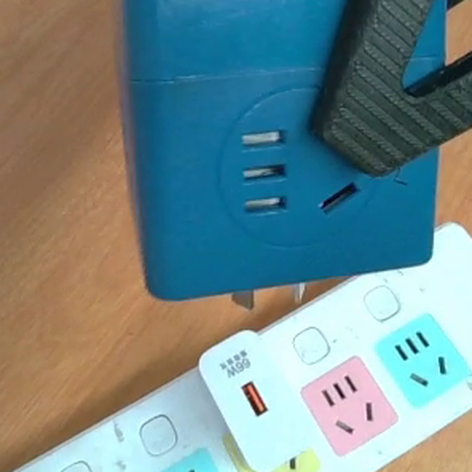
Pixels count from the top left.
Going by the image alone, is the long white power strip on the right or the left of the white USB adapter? right
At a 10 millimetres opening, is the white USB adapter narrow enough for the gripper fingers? No.
